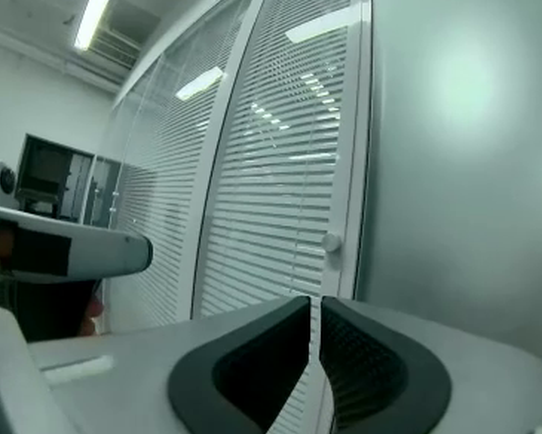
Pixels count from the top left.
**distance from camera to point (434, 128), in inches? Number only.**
9.5

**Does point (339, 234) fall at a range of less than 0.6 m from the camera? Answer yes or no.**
Yes

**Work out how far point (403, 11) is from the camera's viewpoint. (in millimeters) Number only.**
266

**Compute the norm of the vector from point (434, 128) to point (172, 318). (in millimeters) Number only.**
794

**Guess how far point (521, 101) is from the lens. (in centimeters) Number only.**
15.1

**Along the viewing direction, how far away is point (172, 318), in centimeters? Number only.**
65.5

